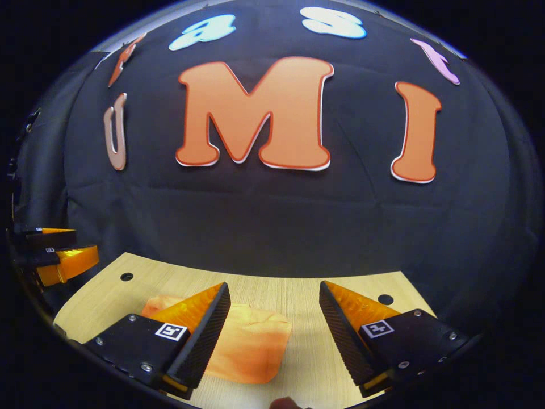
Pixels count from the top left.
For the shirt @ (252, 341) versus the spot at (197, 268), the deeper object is the spot at (197, 268).
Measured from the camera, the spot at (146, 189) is 414 mm away.
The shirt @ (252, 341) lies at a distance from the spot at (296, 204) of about 343 mm.
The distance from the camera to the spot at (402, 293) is 358 mm.
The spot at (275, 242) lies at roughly 439 mm from the camera.
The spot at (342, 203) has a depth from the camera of 386 mm.
